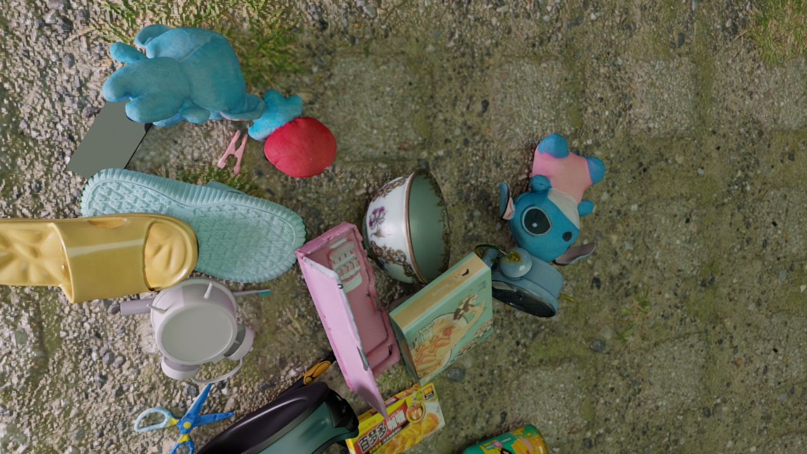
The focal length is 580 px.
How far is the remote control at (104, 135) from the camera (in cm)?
72.2
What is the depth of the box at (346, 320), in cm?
75.7
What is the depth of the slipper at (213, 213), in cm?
73.7
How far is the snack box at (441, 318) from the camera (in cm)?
81.1
